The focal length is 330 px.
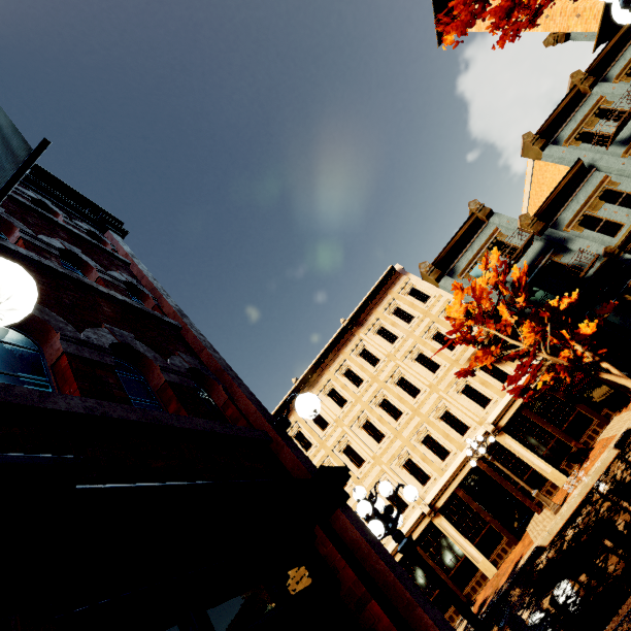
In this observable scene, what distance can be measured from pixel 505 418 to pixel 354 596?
16276 millimetres

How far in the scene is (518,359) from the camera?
51.5 feet

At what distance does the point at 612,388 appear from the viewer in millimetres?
14968

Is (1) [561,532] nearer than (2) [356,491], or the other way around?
(2) [356,491]

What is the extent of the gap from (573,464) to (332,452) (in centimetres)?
1149

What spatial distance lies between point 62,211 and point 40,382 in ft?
19.9

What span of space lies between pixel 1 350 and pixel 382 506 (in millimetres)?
5722

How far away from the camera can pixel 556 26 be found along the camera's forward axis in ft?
44.1

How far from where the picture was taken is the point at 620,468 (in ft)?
31.7

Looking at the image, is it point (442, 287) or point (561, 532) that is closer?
point (561, 532)

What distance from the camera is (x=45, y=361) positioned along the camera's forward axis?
103 inches

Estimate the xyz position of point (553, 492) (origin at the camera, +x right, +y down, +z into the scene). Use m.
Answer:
(10.43, 7.75, 14.23)

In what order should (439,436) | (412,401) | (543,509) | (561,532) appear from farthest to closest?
1. (412,401)
2. (439,436)
3. (543,509)
4. (561,532)

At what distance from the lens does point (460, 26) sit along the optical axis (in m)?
9.90

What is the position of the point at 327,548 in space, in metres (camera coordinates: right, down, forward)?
(0.11, 2.04, 2.85)

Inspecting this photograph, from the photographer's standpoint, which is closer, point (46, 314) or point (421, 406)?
point (46, 314)

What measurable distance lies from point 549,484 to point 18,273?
19.0m

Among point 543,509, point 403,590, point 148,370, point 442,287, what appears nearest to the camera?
point 403,590

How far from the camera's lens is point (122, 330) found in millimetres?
3642

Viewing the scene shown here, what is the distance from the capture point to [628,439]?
1092 cm

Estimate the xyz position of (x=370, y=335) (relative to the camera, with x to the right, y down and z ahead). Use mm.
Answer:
(3582, 1307, 21124)

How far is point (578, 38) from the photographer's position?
75.4 feet

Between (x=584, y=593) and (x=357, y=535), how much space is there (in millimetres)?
7058
